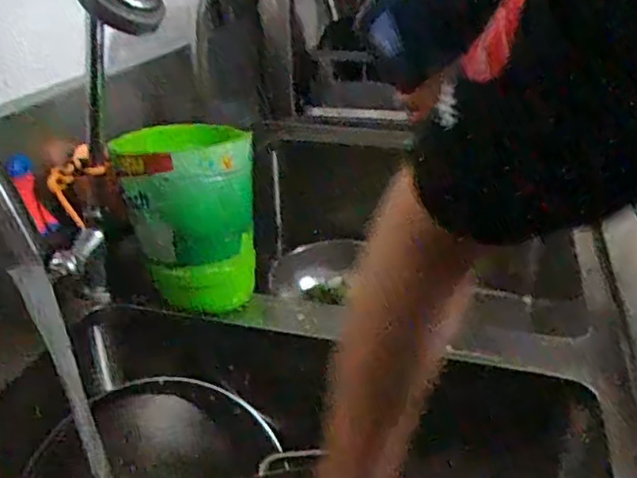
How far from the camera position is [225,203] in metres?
0.605

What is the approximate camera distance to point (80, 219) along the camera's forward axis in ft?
1.988

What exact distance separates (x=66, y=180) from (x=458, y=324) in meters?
0.402

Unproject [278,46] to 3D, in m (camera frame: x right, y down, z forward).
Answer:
(-0.070, -0.340, 1.087)

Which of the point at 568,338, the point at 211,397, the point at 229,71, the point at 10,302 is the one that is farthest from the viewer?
the point at 229,71

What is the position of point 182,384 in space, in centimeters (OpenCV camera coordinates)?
(-14.6, 15.5, 65.9)

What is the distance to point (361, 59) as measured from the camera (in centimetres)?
120.3

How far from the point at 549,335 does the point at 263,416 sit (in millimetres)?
311

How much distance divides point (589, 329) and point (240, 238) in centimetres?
34.8

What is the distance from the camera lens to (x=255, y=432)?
67.4cm

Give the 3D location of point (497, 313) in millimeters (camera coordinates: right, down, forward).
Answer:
(173, 72, 597)

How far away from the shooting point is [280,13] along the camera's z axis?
1029 millimetres

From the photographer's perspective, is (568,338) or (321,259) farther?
(321,259)

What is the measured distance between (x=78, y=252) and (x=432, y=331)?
1.170 feet

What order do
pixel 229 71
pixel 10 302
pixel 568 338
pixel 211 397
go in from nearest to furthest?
pixel 10 302, pixel 568 338, pixel 211 397, pixel 229 71

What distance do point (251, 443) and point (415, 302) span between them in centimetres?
24.6

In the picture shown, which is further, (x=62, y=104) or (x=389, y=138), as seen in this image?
(x=389, y=138)

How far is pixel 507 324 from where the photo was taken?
0.598 m

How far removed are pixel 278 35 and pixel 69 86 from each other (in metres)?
0.505

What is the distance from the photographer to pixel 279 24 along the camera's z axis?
3.429ft

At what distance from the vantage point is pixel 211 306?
2.018 ft

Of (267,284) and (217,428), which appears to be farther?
(267,284)

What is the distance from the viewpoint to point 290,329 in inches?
24.45
